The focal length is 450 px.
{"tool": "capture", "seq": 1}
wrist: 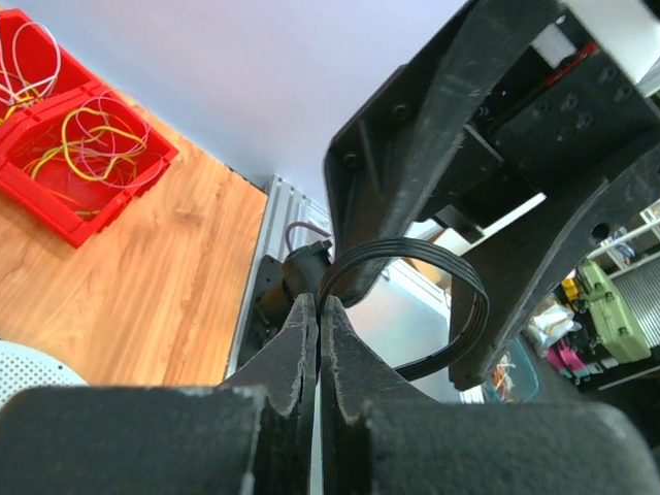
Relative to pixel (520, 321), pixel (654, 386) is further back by 3502 mm.
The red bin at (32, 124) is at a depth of 442 mm.
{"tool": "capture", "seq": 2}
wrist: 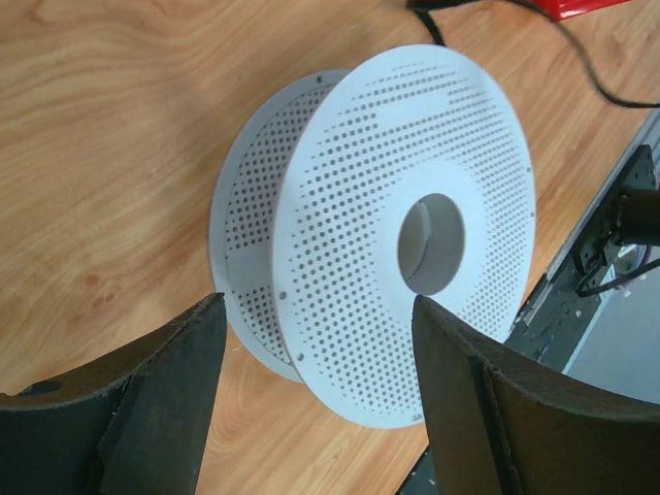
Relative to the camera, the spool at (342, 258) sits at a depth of 199 mm.
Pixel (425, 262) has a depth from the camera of 267 mm.
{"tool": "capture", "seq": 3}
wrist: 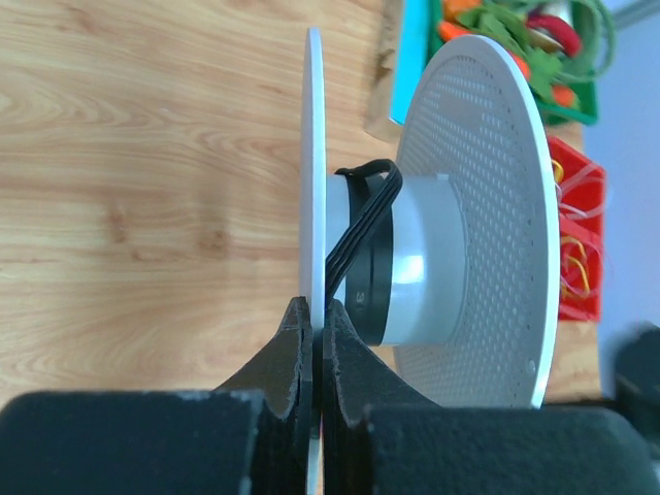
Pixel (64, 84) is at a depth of 371 mm.
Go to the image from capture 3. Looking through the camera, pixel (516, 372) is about 133 mm away.
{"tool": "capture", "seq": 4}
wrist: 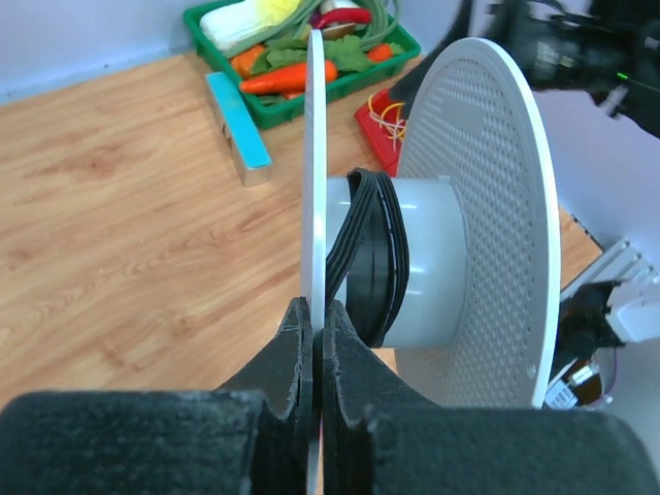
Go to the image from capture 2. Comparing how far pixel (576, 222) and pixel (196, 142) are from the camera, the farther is pixel (576, 222).
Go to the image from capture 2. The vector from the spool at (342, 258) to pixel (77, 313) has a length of 121 mm.
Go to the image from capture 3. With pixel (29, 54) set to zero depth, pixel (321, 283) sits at -245 mm.
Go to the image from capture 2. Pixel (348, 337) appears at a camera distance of 208 mm.
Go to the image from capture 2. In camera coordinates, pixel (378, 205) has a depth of 208 mm.
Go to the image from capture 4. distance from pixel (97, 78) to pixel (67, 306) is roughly 382 mm
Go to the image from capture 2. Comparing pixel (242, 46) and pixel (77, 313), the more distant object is pixel (242, 46).
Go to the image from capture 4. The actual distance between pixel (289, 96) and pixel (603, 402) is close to 685 mm.
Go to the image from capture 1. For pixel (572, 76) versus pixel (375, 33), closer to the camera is pixel (572, 76).
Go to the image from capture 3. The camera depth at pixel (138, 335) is 382 mm.
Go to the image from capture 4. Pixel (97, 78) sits 704 mm from the camera.
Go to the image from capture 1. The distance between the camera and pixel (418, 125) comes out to 149 mm.
